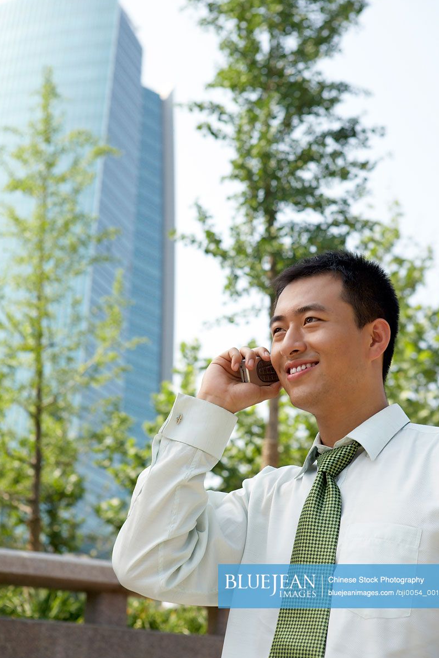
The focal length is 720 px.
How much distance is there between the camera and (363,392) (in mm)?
1830

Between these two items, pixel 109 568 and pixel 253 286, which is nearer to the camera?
pixel 109 568

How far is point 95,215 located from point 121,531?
7643 mm

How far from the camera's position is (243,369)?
77.7 inches

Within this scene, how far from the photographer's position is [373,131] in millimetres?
6300

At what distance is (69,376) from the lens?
27.1 ft

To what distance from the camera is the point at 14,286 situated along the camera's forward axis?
321 inches

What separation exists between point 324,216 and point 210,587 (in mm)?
4602

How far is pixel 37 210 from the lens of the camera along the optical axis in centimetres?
817

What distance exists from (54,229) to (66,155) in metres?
1.80

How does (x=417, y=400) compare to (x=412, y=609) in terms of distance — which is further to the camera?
(x=417, y=400)

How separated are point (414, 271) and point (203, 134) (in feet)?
10.8

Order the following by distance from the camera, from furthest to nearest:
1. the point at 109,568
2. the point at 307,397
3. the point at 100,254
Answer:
the point at 100,254 > the point at 109,568 > the point at 307,397

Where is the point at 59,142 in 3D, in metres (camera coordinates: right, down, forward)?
(-1.95, -2.28, 8.73)

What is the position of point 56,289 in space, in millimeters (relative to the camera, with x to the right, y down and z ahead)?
(-1887, -456, 8285)

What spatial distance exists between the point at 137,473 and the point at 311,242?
2658mm

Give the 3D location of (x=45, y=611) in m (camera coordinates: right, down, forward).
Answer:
(-1.25, 2.03, 5.18)

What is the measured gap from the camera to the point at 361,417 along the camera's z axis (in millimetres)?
1833

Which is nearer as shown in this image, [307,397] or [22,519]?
[307,397]

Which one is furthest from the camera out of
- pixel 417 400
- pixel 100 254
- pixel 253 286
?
pixel 100 254

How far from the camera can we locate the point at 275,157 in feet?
19.4

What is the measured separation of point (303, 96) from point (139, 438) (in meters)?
64.0

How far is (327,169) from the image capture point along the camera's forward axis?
20.2 feet
